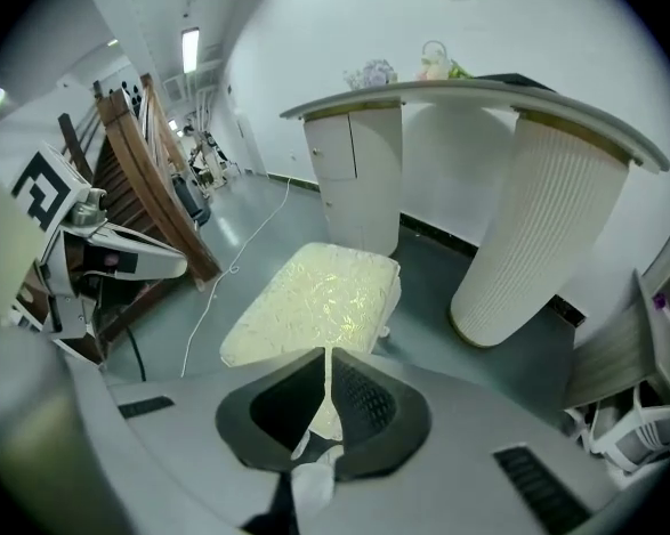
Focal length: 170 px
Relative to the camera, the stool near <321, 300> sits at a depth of 1.0 feet.
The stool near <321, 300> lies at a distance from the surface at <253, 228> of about 4.9 feet.
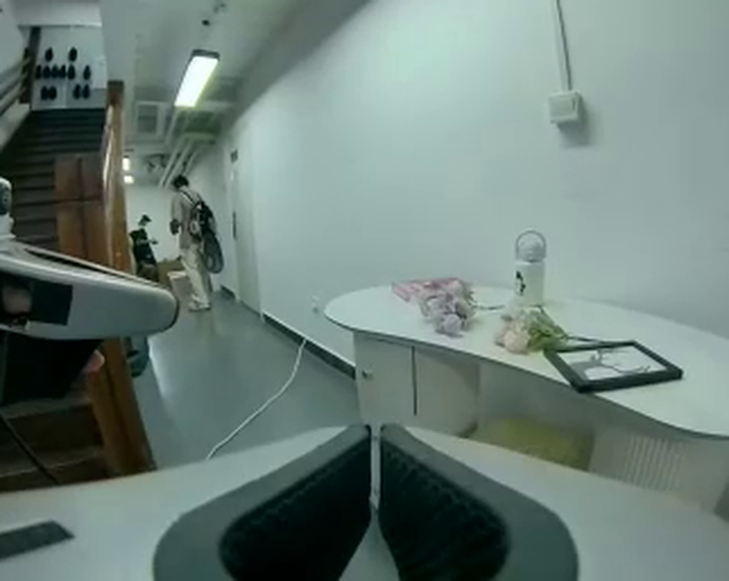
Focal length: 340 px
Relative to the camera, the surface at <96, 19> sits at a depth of 9.4 feet.
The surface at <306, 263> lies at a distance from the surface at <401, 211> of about 3.7 feet.
